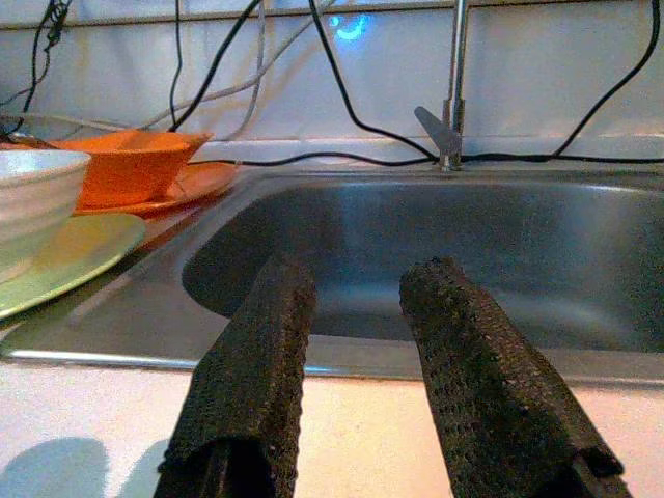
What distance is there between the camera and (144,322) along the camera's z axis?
0.206 metres

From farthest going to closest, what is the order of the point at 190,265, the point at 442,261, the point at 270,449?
1. the point at 190,265
2. the point at 442,261
3. the point at 270,449

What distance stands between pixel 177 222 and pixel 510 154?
440 millimetres

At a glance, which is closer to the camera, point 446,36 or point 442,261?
point 442,261

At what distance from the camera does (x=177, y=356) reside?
0.585 feet

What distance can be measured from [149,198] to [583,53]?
0.536m

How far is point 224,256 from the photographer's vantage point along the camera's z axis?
1.188 feet

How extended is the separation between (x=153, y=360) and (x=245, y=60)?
0.465m

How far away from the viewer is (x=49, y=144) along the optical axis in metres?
0.441

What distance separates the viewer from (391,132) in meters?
0.571

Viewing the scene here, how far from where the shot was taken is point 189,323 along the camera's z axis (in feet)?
0.672

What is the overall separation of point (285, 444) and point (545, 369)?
0.043 meters

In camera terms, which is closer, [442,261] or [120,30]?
[442,261]

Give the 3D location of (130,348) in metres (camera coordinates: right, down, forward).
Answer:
(-0.087, 0.046, 0.185)

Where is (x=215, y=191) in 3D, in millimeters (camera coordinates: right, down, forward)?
(-121, -56, 450)

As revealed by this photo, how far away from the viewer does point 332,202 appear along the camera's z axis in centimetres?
51.0

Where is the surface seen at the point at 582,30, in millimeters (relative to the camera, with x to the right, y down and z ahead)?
(308, -257, 501)

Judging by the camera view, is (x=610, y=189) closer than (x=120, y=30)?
Yes

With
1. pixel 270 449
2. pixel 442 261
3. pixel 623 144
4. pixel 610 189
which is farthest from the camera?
pixel 623 144

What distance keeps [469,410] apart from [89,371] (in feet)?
0.523

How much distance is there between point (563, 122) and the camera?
1.792ft

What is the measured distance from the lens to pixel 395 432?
0.136 meters

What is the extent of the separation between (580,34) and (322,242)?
40.3 cm
